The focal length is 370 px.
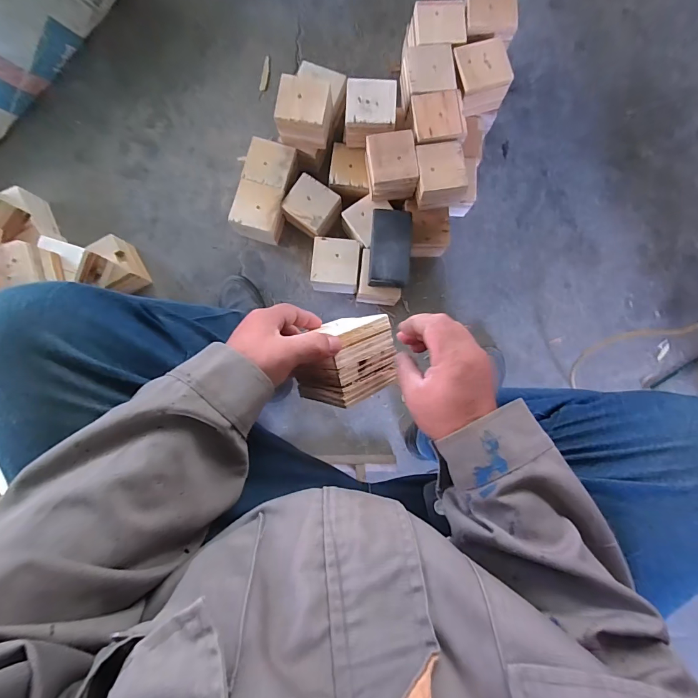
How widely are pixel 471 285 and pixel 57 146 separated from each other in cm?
103.4

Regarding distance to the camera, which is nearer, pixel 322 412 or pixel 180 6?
pixel 322 412

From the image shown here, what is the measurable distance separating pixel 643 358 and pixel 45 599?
39.26 inches

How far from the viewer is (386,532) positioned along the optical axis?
241mm

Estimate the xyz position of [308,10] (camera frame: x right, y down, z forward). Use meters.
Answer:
(-0.098, -0.810, 0.893)

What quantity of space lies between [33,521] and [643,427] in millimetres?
503

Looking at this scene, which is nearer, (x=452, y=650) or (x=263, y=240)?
(x=452, y=650)

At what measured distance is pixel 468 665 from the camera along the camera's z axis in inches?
7.73

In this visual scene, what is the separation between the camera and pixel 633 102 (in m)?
0.849

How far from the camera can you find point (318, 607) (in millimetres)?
215

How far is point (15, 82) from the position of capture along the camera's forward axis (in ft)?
2.771

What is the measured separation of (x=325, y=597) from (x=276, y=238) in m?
0.726

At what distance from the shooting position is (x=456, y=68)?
69.6 cm

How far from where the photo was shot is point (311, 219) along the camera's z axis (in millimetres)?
757

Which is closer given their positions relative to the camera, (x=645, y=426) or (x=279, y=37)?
(x=645, y=426)

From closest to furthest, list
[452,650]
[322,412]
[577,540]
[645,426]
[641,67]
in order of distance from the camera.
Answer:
1. [452,650]
2. [577,540]
3. [645,426]
4. [322,412]
5. [641,67]

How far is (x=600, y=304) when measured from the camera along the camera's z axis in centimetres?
81.0

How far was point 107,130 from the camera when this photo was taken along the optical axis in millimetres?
877

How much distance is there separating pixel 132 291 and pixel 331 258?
0.428 meters

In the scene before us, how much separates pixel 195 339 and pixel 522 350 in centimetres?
65.3

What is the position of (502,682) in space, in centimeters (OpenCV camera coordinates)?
(7.6, 16.6, 18.5)

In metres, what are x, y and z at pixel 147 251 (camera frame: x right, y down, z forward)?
(-0.455, -0.221, 0.842)

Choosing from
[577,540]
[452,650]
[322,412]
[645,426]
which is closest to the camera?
[452,650]
